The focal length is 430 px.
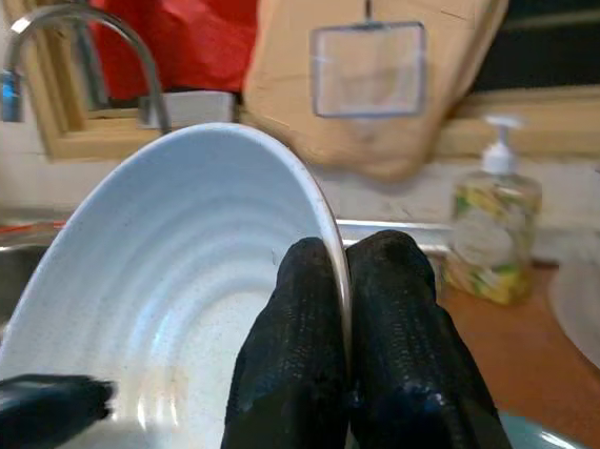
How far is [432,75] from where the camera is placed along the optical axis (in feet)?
1.56

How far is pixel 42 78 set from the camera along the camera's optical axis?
689 mm

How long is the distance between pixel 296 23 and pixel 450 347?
51.9cm

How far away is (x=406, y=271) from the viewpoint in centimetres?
7.5

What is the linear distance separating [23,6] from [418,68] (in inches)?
24.07

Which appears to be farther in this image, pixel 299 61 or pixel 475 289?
pixel 299 61

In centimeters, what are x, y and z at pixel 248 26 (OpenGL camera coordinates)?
(-6.9, 26.7, -56.5)

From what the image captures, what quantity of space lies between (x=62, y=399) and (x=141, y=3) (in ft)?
1.99

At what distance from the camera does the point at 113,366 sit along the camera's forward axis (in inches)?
7.30

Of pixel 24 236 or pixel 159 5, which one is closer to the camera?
pixel 159 5

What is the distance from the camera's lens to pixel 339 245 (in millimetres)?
86

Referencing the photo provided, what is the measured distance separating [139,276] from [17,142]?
716mm

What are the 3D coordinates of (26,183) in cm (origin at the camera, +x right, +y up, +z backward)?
(-49.5, 7.5, -77.6)

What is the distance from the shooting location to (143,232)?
188mm

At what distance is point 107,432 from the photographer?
0.17 metres

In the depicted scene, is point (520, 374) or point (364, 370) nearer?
point (364, 370)

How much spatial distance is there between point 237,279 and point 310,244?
0.303 feet

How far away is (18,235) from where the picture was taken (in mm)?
709

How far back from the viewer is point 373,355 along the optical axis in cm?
6.4

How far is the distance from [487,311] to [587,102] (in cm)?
28.1

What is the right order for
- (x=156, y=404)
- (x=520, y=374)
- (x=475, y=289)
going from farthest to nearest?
(x=475, y=289)
(x=520, y=374)
(x=156, y=404)

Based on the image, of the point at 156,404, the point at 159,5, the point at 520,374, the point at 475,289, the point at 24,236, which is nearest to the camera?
the point at 156,404

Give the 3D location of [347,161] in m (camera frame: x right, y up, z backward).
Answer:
(0.061, 0.080, -0.540)
